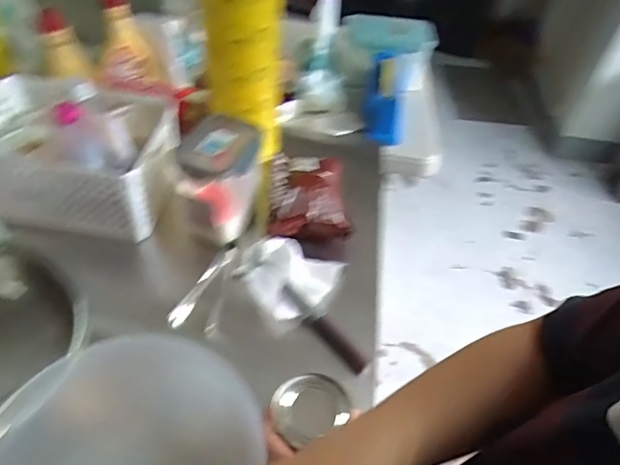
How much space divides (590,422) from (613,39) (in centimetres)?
178.3

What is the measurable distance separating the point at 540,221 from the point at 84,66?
1739 millimetres

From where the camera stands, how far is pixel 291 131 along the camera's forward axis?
94.2 centimetres

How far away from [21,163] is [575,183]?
2024 mm

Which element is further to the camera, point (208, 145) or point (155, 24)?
point (155, 24)

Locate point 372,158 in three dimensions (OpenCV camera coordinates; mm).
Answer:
(137, -161, 1027)

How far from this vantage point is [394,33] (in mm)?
1105

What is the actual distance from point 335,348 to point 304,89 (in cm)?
58.0

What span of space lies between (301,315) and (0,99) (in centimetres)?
53.0

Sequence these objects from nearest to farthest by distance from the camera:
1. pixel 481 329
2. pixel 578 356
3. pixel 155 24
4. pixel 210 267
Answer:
pixel 578 356
pixel 210 267
pixel 155 24
pixel 481 329

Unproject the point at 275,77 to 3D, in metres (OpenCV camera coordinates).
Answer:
(-0.055, -0.248, 0.751)

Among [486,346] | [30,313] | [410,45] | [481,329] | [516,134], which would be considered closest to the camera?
[486,346]

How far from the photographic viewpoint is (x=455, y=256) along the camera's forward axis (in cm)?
171.3

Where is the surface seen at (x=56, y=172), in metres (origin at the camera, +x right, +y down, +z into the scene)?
(-0.329, -0.079, 0.609)

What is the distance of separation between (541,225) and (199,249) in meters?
1.603

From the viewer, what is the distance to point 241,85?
0.727 meters

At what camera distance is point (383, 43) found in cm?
117.0

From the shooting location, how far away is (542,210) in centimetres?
192.6

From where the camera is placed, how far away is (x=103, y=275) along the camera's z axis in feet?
2.420

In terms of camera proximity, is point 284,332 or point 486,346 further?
point 284,332

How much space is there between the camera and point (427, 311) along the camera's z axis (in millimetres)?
1539

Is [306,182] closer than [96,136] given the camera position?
No

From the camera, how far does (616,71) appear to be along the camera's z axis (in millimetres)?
1698
